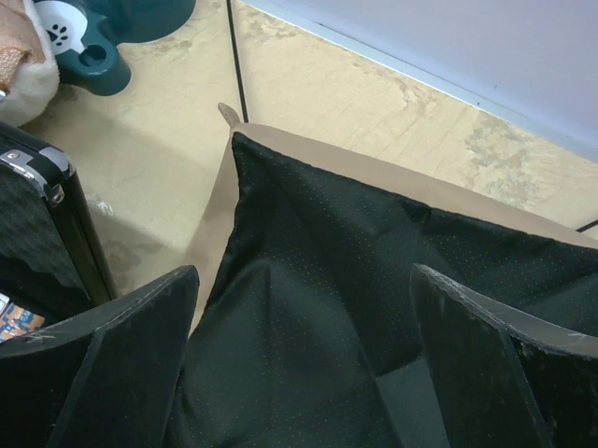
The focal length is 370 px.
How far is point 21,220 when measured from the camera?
0.894 ft

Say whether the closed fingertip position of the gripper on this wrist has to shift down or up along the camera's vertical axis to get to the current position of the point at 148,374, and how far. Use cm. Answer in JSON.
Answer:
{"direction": "down", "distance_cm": 2.3}

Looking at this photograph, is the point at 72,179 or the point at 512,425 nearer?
the point at 512,425

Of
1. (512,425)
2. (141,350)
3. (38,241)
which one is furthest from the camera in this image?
(38,241)

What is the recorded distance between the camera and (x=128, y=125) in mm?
466

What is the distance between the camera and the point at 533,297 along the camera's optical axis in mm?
336

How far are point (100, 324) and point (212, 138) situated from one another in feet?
1.357

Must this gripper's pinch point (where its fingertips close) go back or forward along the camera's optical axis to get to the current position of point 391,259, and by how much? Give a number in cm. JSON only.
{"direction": "forward", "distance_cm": 18.0}

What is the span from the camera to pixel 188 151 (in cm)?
46.1

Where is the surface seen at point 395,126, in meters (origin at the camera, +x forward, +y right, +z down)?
(0.491, 0.119, -0.138)

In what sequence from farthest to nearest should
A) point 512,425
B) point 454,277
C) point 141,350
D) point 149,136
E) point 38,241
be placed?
point 149,136, point 454,277, point 38,241, point 141,350, point 512,425

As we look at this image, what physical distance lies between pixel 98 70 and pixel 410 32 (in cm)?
40.8

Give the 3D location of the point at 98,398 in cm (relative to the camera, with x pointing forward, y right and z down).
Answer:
(7.9, -4.5, 3.7)

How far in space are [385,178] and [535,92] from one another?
0.315 meters

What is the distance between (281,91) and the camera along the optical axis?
49.5 cm

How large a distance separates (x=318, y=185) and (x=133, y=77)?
1.113ft

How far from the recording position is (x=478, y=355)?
0.091 metres

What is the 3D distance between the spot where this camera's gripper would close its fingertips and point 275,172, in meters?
0.180

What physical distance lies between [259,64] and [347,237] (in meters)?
0.312

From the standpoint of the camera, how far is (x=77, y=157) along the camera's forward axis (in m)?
0.450

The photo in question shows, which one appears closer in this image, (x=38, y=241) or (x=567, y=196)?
(x=38, y=241)

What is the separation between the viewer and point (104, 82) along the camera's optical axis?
17.99 inches

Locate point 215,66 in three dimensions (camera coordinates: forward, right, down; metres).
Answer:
(0.500, -0.125, -0.223)

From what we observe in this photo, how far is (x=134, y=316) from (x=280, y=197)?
0.244 metres

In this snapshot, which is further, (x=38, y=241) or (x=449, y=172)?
(x=449, y=172)

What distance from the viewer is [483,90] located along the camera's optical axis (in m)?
0.517

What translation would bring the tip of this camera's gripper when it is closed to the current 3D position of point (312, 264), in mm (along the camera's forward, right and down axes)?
(202, 7, 15)
